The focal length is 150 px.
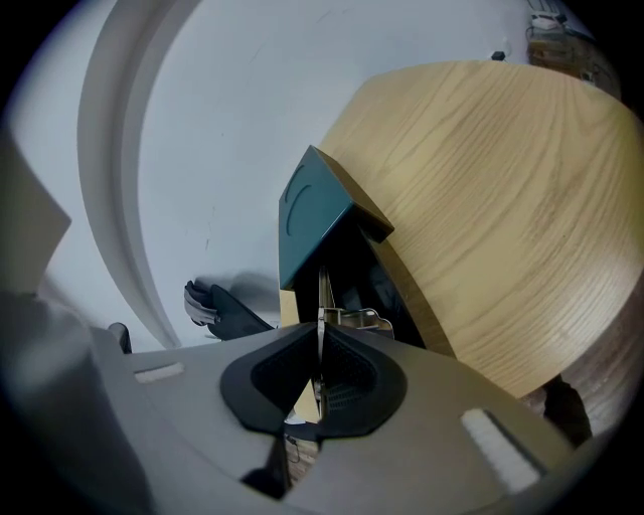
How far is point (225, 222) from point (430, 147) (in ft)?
2.207

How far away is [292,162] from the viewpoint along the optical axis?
0.461m

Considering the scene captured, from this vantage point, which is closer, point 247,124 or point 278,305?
point 247,124

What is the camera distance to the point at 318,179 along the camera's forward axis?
0.626 ft

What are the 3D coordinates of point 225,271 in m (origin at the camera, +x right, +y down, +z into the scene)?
(-0.524, 0.094, 0.745)

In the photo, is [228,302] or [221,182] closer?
[221,182]

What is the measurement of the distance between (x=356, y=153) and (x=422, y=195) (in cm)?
17.7

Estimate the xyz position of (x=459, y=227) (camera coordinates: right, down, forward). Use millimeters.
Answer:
(115, -22, 101)

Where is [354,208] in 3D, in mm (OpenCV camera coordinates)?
(28, -39, 126)

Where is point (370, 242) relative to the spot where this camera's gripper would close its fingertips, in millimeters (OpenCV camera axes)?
(47, -62, 15)

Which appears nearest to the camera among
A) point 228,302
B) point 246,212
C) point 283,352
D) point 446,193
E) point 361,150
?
point 283,352

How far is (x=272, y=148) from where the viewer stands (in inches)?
16.32

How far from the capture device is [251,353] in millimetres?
62

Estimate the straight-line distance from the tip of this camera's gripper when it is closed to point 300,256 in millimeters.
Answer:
84

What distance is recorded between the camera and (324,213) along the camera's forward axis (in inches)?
6.03

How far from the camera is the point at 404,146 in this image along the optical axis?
16.3 cm

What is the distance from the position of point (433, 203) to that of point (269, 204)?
1.794 feet

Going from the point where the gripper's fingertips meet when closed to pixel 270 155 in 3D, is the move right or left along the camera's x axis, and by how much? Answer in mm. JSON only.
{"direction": "left", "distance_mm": 161}

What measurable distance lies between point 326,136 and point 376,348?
53.9cm

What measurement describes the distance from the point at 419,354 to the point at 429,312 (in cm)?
6.2

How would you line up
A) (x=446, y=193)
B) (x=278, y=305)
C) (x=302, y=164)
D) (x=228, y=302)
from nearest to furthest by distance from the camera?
1. (x=446, y=193)
2. (x=302, y=164)
3. (x=228, y=302)
4. (x=278, y=305)

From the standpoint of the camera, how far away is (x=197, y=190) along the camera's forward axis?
1.435 ft

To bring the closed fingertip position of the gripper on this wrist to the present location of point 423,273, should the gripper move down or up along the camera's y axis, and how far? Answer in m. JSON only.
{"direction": "up", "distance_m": 0.036}

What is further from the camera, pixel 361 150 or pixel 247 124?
pixel 247 124

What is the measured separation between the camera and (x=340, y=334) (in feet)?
0.287

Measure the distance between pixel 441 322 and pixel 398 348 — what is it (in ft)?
0.203

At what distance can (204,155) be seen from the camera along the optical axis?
36.7cm
